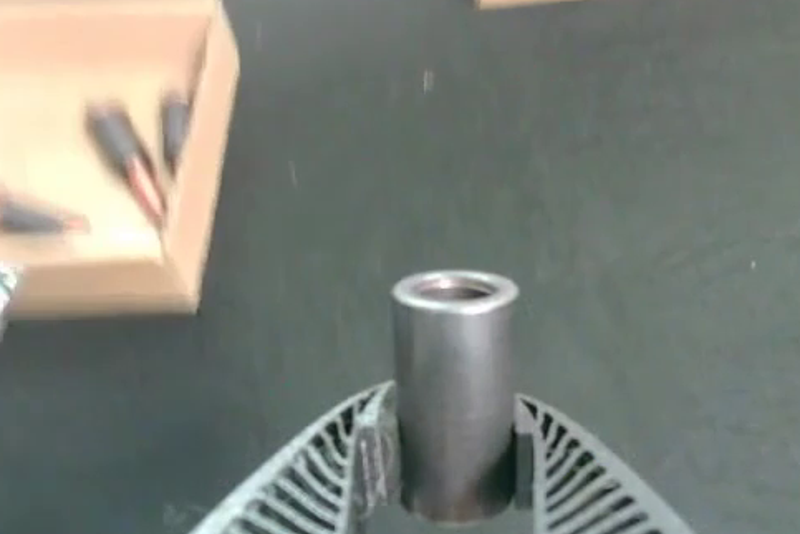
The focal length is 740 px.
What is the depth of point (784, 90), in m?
0.39
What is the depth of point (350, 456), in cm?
10.9
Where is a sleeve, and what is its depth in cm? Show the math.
Pixel: (457, 368)
Opposite edges: (455, 271), (455, 523)
Apparent size = 523 - 271 = 252 px
True size ≈ 4.2 cm
Depth = focal length × true size / apparent size = 740 × 4.2 / 252 = 12.3 cm
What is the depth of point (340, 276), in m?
0.33
